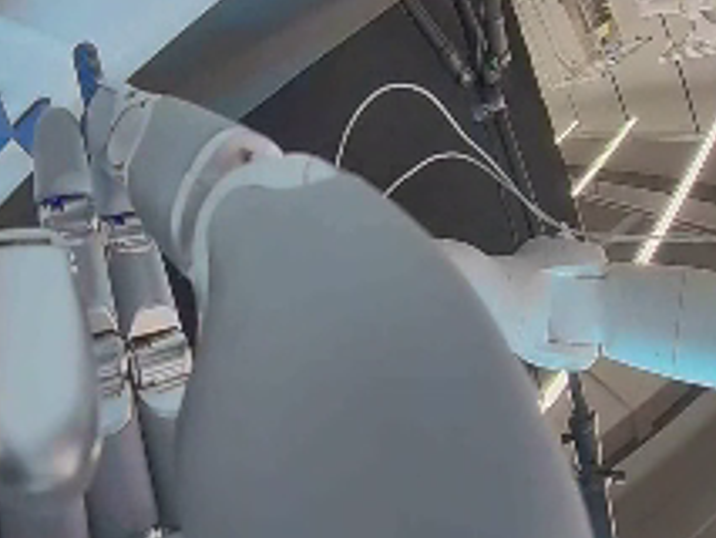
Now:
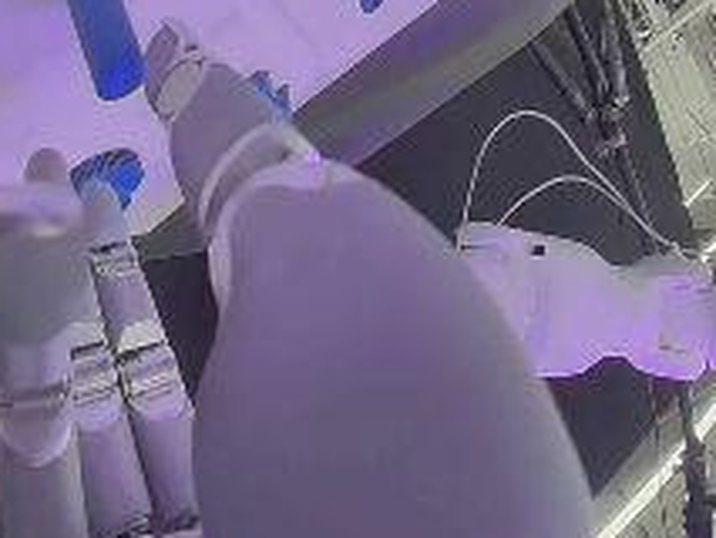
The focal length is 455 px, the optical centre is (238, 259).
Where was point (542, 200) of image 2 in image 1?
[425, 177]
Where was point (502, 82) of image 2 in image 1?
[369, 44]
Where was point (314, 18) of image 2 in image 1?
[53, 7]
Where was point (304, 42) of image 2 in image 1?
[51, 41]
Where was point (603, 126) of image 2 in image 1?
[482, 88]
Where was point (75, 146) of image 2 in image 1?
out of view
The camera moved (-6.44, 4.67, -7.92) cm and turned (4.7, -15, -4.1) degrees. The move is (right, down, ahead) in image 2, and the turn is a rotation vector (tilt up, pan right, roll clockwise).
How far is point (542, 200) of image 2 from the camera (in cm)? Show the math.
Match in image 1: (425, 177)
Lens distortion: too large to triangulate
Depth: about 63.9 cm
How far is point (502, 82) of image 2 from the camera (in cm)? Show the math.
Match in image 1: (369, 44)
Lens distortion: too large to triangulate
Depth: about 64.5 cm
